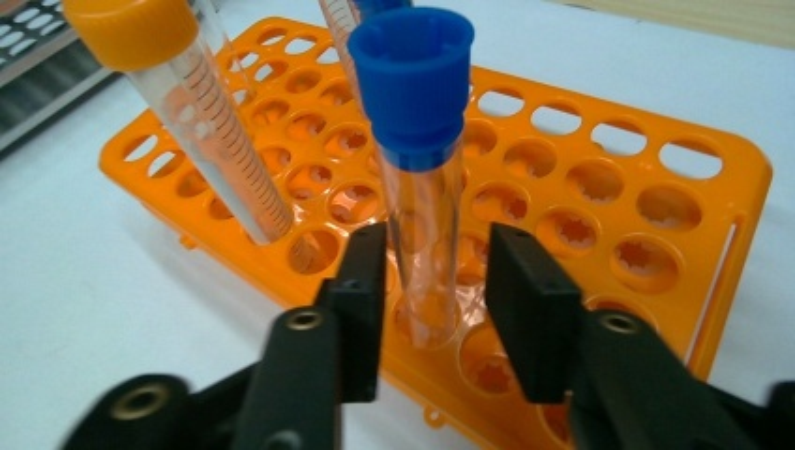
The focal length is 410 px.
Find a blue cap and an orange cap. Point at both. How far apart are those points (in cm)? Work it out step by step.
Blue cap: pixel (409, 44), depth ≈ 5.1 cm
Orange cap: pixel (135, 32), depth ≈ 7.5 cm
Difference in the image plane ≈ 5.1 cm
Depth difference = 7.5 - 5.1 = 2.4 cm
Total distance = sqrt(difference in the image plane^2 + depth difference^2) = sqrt(5.1^2 + 2.4^2) = 5.6 cm
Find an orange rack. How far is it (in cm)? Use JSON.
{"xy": [632, 186], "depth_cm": 12.9}
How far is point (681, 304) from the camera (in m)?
0.107
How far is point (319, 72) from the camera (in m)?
0.191
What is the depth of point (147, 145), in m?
0.217
